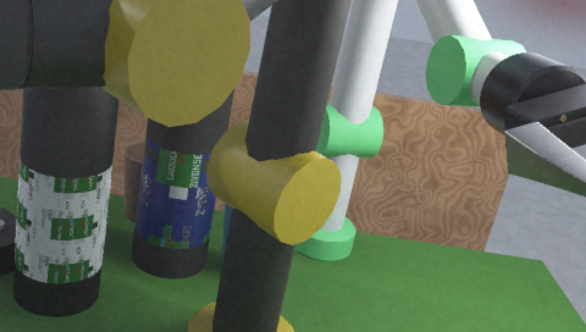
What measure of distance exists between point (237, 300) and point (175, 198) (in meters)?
0.16

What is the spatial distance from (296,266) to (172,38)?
22.26 inches

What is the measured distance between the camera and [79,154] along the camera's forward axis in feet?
2.10

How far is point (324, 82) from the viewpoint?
0.57 metres

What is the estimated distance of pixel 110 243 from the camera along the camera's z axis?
846mm

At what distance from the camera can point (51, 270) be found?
2.241ft

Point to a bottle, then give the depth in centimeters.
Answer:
(62, 198), 65.2 centimeters

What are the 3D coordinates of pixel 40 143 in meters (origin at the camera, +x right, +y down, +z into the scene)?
(-0.227, -0.020, 0.631)

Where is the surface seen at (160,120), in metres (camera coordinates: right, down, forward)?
(-0.069, -0.024, 0.370)

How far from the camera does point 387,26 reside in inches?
31.74

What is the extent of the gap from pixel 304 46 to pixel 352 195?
2.216ft

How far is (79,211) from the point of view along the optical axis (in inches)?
26.22

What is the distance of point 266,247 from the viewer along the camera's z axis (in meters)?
0.62

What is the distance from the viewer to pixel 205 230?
80.5 centimetres
